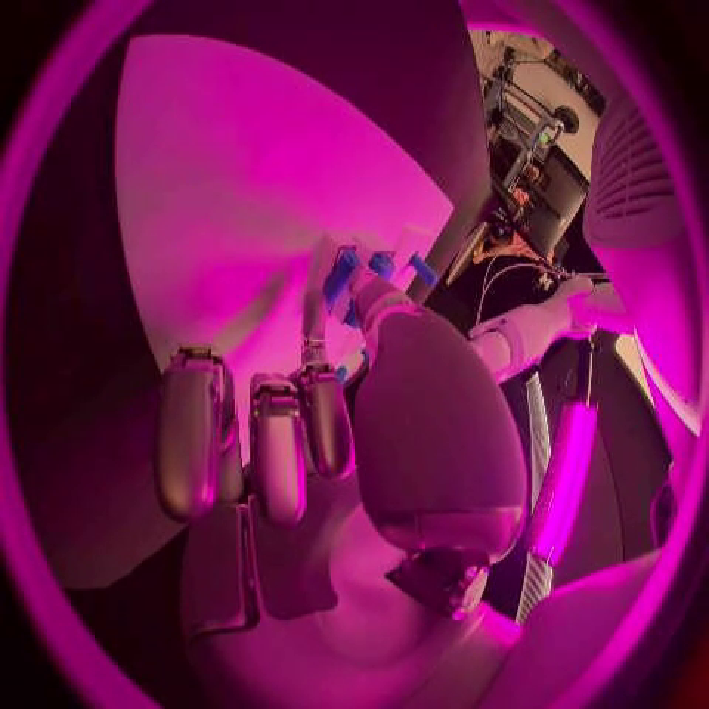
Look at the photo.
sensor-to-pixel (349,253) distance: 12.9cm
pixel (310,282) distance from viewpoint: 14.3cm
Distance (pixel (310,282), pixel (338,265)): 2.6cm
pixel (189,303) range from camera: 7.7cm
